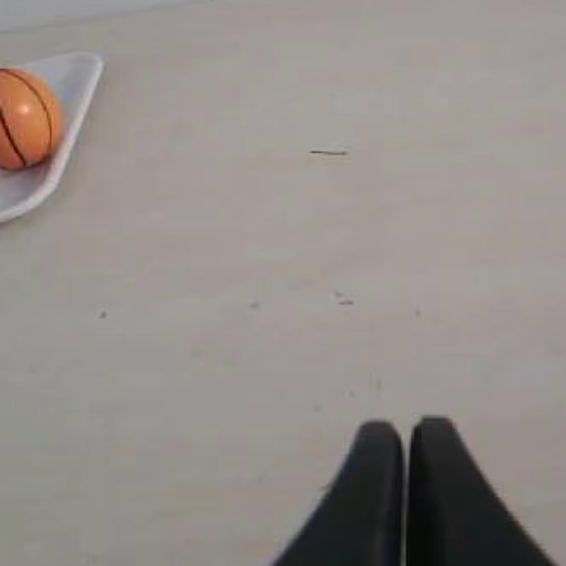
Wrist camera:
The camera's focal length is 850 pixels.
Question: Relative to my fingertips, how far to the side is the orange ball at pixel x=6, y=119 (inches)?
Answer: left: 8.6in

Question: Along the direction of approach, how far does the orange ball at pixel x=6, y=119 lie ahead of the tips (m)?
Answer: about 0.372m

